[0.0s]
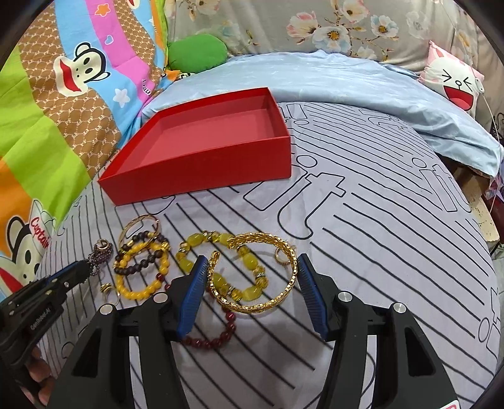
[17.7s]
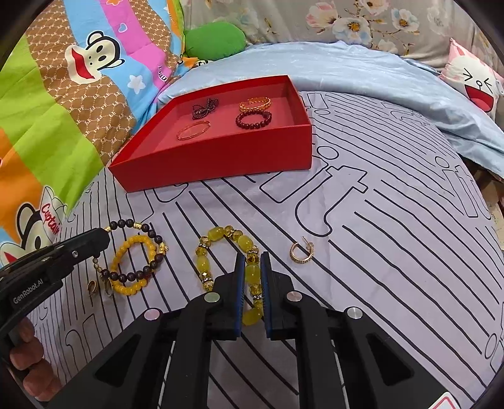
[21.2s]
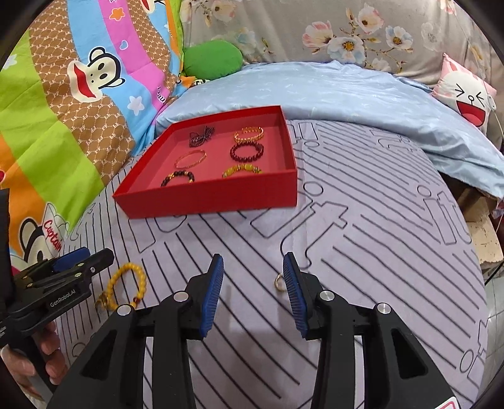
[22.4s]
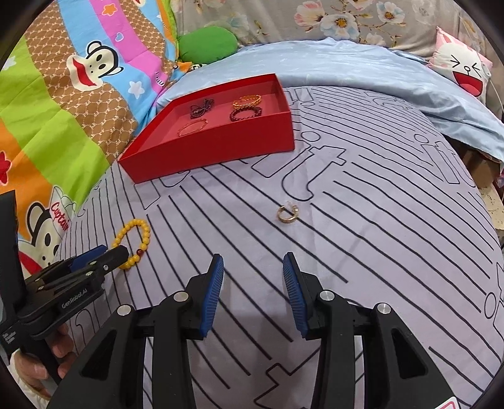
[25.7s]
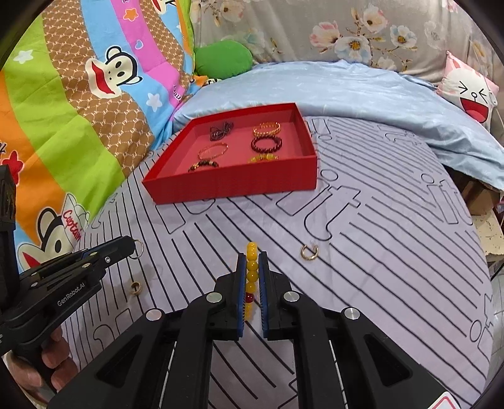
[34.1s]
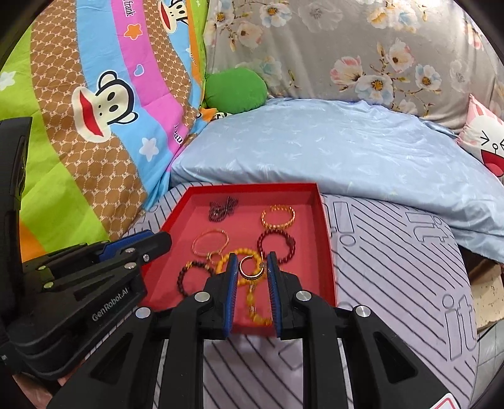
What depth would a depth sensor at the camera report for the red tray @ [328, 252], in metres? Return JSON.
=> {"answer_m": 0.215}
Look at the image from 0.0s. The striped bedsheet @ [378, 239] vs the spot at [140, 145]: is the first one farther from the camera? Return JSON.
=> {"answer": false}
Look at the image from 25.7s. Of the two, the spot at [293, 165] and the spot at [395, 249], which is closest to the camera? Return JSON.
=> {"answer": "spot at [395, 249]"}
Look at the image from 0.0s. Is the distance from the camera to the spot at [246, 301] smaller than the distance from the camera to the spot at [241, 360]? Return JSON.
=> {"answer": false}
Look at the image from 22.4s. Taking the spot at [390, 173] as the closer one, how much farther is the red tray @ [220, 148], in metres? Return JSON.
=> {"answer_m": 0.050}
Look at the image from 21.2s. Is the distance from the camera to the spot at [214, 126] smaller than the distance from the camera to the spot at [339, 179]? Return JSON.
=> {"answer": false}
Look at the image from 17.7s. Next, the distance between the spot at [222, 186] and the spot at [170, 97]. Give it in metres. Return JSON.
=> {"answer_m": 0.421}
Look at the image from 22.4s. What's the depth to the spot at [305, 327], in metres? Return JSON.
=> {"answer_m": 0.064}
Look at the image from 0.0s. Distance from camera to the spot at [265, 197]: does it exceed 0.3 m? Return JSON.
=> {"answer": false}
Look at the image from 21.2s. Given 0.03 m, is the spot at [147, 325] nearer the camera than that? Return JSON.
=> {"answer": false}
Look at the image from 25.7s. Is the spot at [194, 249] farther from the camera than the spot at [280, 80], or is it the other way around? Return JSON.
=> {"answer": "spot at [280, 80]"}
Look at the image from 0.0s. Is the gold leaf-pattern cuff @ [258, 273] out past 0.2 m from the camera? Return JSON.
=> {"answer": false}
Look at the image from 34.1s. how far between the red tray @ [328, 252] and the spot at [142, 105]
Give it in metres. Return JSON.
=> {"answer_m": 0.569}
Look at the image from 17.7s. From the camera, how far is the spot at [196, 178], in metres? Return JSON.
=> {"answer_m": 0.204}
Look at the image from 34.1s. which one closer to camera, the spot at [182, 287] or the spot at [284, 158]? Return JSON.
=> {"answer": "spot at [182, 287]"}
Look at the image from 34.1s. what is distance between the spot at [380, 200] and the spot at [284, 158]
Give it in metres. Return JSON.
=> {"answer_m": 0.233}
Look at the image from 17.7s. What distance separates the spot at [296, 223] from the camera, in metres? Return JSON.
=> {"answer_m": 0.156}
